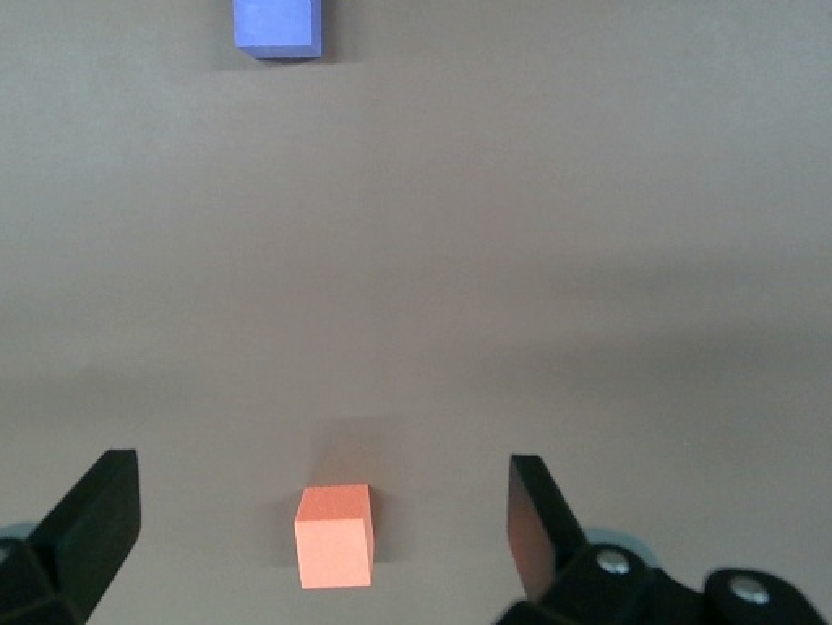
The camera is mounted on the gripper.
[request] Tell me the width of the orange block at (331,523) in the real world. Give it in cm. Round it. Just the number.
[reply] 6
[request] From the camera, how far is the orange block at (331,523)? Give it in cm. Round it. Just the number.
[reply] 53
